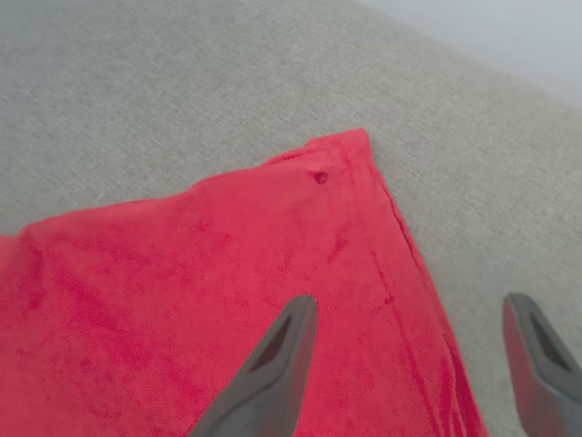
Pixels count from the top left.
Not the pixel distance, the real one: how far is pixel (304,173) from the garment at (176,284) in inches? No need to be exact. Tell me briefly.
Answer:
I get 3 in.
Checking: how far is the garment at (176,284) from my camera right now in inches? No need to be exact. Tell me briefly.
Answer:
About 9 in from the camera.
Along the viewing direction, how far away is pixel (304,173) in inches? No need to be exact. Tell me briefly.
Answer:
The camera is 10 in from pixel (304,173).
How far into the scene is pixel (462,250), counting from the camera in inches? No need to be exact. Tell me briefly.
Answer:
Its depth is about 9 in.
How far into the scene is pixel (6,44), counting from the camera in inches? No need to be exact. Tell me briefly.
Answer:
Maybe 13 in.
